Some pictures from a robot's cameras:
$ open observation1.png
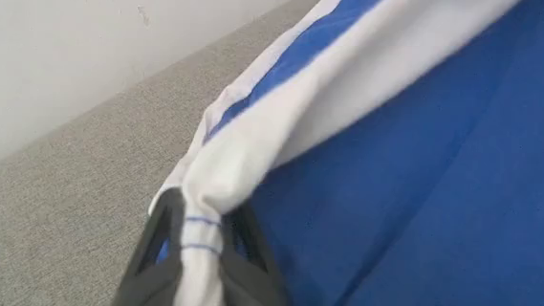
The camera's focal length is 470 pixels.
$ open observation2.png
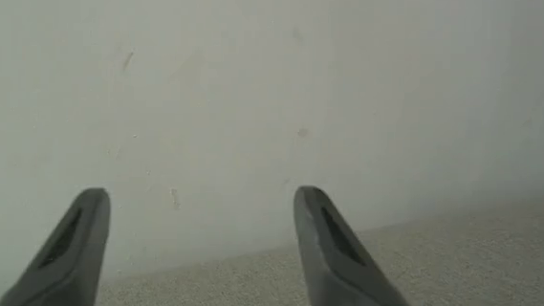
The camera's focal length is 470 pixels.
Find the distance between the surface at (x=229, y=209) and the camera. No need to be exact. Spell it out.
Seventeen inches
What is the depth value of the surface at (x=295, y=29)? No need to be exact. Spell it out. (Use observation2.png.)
Sixteen inches
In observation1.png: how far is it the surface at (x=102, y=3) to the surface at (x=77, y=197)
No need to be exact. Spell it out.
Nine inches
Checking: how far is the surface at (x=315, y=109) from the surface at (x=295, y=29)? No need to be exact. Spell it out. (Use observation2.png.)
Three inches
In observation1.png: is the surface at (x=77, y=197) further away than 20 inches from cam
No
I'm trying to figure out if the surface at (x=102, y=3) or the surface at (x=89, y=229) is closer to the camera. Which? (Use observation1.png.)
The surface at (x=89, y=229)
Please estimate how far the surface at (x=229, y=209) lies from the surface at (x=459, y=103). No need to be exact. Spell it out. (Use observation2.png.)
Ten inches
